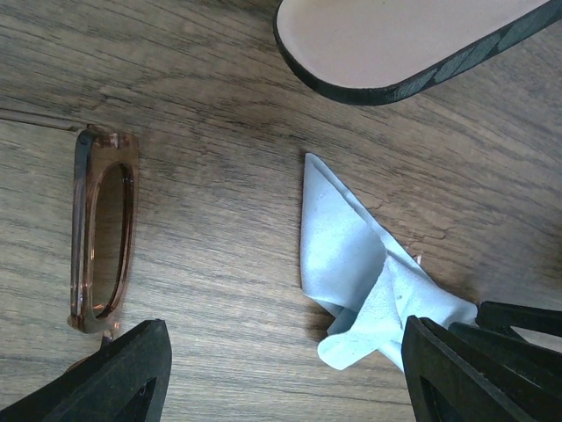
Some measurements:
From the lens, the crumpled light blue cloth at (364, 268) is about fifteen centimetres away.
As far as I can tell, the spot at pixel (350, 336) is fifteen centimetres from the camera.
Subtracting the depth of the spot at pixel (167, 283) from that of the spot at pixel (535, 154) gives four centimetres.
The distance from the crumpled light blue cloth at (364, 268) to the spot at pixel (167, 283) is nine centimetres.
Comparing the spot at pixel (471, 216) with the spot at pixel (386, 337), the object at greater depth is the spot at pixel (471, 216).
The distance separating the spot at pixel (471, 216) and the spot at pixel (350, 336) is roughly ten centimetres.
